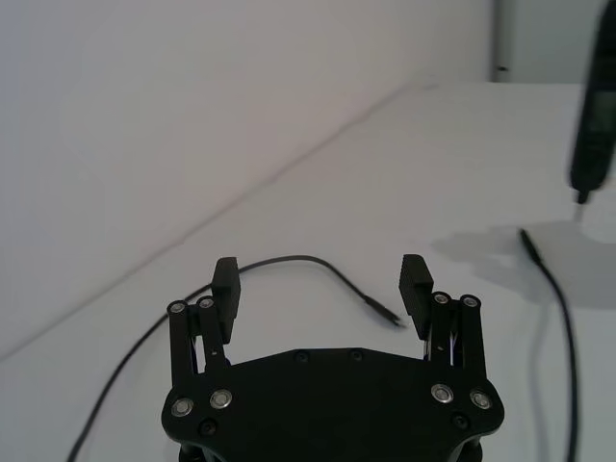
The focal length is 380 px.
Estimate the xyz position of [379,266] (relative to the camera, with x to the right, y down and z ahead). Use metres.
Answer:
(0.069, 0.032, 0.359)

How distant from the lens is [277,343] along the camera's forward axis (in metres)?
0.31

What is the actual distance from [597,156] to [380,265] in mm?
188

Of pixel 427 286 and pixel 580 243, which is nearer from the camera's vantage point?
pixel 427 286

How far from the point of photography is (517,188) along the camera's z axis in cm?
40.5

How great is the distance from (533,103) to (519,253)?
1.184ft

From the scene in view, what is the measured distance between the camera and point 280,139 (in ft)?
1.90

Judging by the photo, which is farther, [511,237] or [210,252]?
[210,252]

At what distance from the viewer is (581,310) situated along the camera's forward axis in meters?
0.27

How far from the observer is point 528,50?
0.88 meters

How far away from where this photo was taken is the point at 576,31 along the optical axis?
80.4 cm

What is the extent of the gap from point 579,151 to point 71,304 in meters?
0.48

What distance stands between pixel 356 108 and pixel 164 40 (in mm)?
365

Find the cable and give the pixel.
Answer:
(289,259)

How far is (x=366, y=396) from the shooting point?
3.89 inches

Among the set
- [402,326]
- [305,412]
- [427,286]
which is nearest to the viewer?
[305,412]

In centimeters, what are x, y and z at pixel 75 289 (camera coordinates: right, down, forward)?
(-25.7, 6.3, 41.6)

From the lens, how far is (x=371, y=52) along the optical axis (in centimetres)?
65.9
